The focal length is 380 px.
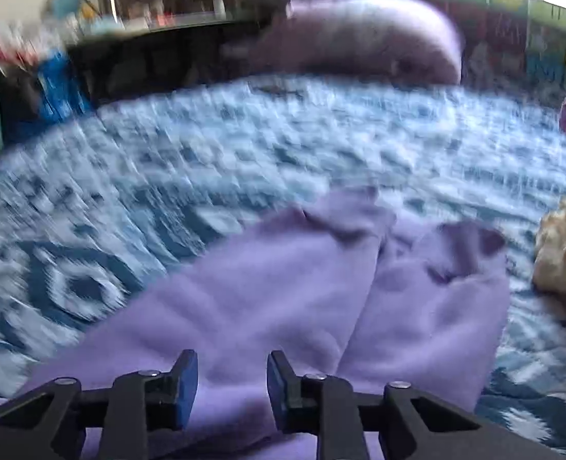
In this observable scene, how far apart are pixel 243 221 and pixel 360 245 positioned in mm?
132

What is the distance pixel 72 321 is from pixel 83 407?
0.21 meters

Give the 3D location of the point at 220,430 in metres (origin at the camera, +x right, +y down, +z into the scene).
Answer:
(-0.023, 0.077, 0.132)

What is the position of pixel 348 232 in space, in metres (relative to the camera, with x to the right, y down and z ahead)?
(0.051, 0.001, 0.295)

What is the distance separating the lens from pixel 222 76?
5.228 ft

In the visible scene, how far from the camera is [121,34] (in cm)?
110.6

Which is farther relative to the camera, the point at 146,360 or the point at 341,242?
the point at 341,242

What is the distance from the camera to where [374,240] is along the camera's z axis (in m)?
0.28

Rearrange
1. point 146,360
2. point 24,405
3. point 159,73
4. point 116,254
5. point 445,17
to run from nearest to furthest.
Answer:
point 24,405 → point 146,360 → point 116,254 → point 445,17 → point 159,73

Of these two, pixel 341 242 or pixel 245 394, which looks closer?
pixel 245 394

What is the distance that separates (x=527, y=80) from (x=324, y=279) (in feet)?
5.11

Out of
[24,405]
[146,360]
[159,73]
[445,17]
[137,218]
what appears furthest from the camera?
[159,73]

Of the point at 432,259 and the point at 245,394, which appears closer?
the point at 245,394

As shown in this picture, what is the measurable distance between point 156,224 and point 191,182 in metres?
0.10

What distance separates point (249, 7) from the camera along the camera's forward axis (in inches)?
65.32

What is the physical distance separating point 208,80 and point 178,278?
1.60 meters

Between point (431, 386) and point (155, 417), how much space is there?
0.15 meters

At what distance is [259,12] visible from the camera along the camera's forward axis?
65.17 inches

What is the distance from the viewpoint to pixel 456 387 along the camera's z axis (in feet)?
0.57

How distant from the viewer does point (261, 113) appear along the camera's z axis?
726 millimetres

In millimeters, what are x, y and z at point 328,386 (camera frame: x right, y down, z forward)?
(12, 38, 87)

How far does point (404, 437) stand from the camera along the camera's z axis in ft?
0.22

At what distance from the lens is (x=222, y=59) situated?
158.7cm
